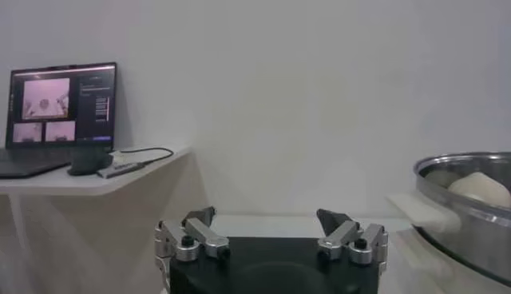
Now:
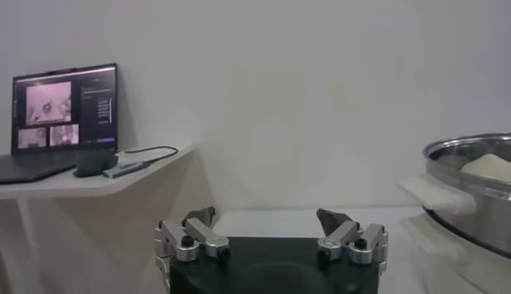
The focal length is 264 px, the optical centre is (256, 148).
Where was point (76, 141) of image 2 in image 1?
[71, 138]
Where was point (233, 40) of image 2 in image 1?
[234, 45]
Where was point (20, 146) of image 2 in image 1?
[15, 140]
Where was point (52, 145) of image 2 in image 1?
[47, 140]
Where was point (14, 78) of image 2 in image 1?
[13, 72]
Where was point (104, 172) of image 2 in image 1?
[99, 171]
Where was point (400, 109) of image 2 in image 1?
[395, 122]
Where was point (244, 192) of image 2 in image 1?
[238, 196]
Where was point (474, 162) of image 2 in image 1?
[462, 180]
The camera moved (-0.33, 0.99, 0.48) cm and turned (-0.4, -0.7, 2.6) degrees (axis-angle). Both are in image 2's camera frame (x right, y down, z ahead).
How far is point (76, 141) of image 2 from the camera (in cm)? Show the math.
In image 1: (71, 138)
Lens distortion: small
With the camera's turn undone = (71, 138) rotated by (0.4, 0.7, -2.6) degrees = (75, 145)
Disparity in y = 145 − 141 = 4 px, too small to triangulate
Estimated depth ≈ 74.8 cm
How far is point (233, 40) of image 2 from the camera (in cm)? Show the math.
In image 1: (234, 45)
Lens distortion: small
With the camera's turn undone = (234, 45) rotated by (0.4, 0.7, -2.6) degrees = (232, 44)
Disparity in y = 44 − 40 = 4 px, too small to triangulate
Estimated depth ≈ 68.3 cm
